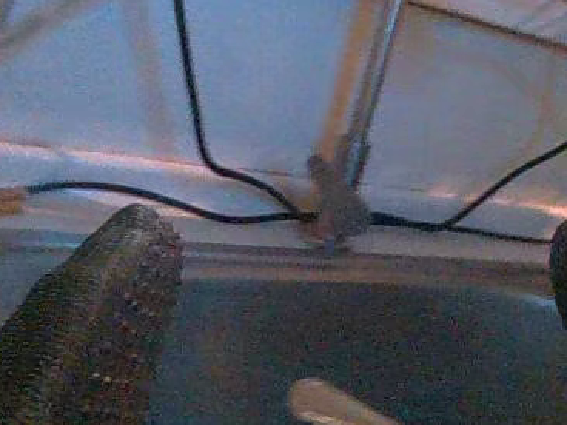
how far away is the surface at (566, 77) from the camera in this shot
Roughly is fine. 563 mm
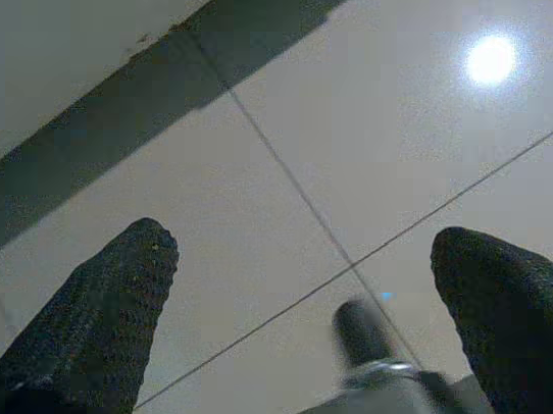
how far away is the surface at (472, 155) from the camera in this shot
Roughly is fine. 656 mm
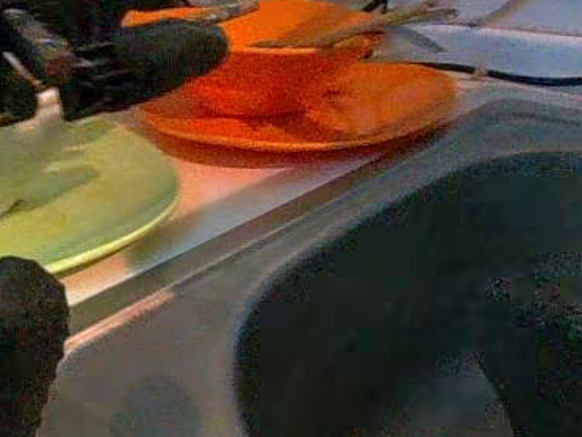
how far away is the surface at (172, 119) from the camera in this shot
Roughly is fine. 416 mm
